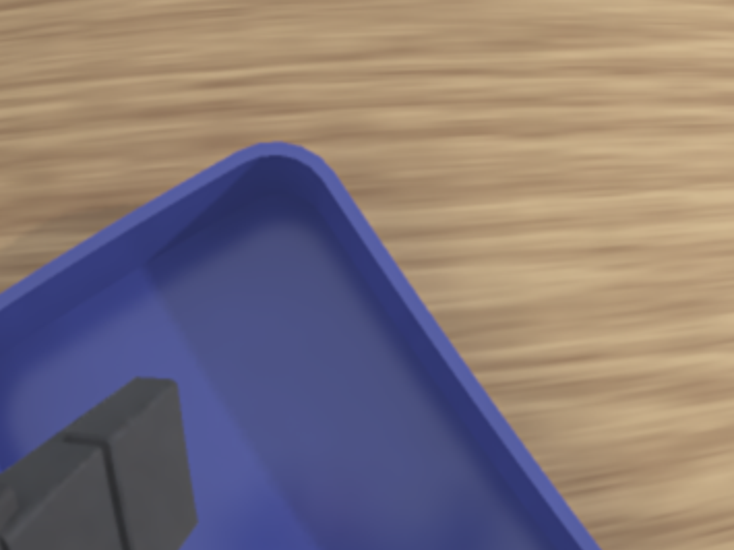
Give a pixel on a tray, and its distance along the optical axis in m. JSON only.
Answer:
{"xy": [309, 484], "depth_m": 0.286}

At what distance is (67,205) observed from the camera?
12.41 inches

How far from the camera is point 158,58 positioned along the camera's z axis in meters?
0.34

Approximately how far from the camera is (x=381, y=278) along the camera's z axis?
11.09 inches

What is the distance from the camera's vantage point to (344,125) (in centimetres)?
33.1

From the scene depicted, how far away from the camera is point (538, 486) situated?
9.99 inches
